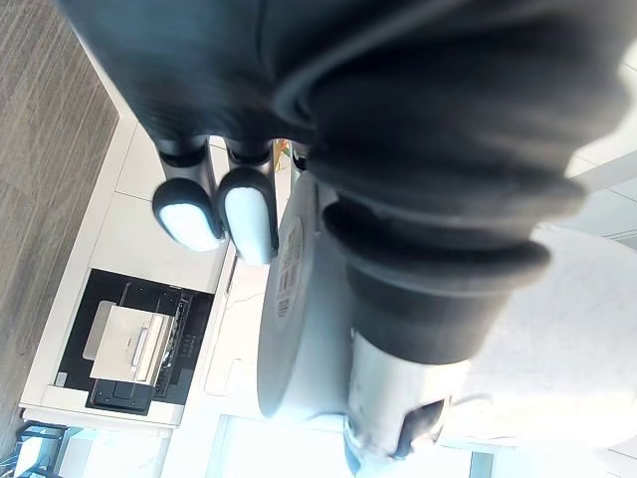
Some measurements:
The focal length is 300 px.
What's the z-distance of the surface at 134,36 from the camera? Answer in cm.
Seen from the camera, the surface at 134,36 lies at a depth of 6.0 cm.
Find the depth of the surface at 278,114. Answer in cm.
Looking through the camera, the surface at 278,114 is about 7.5 cm away.
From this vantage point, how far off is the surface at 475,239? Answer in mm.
Measured from the camera, the surface at 475,239 is 63 mm away.
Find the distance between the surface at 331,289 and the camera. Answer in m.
The distance from the camera to the surface at 331,289 is 0.084 m.
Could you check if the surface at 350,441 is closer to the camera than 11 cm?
yes
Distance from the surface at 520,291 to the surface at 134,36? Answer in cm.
The estimated distance from the surface at 520,291 to the surface at 134,36 is 11.6 cm.
